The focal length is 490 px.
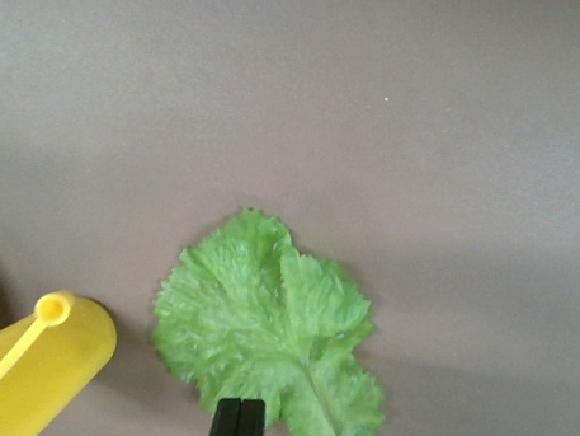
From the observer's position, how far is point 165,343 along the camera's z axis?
267 millimetres

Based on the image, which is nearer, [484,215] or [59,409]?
[59,409]

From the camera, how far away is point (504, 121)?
0.266m

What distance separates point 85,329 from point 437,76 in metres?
0.228

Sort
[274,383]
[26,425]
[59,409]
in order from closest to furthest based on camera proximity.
1. [26,425]
2. [59,409]
3. [274,383]

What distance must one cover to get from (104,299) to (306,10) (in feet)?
0.632

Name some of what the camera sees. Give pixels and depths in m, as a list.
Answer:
- lettuce leaf (269, 332): 0.259 m

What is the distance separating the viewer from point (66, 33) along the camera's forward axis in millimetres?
263

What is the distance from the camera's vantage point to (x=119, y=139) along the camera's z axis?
0.268 m

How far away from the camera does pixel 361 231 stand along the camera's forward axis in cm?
27.2

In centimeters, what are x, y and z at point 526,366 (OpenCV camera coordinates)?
(13.5, 8.5, 27.9)

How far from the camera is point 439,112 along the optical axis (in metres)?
0.266

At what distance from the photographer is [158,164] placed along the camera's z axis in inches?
10.60

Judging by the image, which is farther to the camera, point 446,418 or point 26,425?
point 446,418

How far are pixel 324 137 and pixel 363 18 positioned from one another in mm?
64

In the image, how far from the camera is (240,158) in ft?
0.881

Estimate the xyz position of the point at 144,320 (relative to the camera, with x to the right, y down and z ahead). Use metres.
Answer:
(-0.084, 0.059, 0.277)

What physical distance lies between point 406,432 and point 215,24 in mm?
253
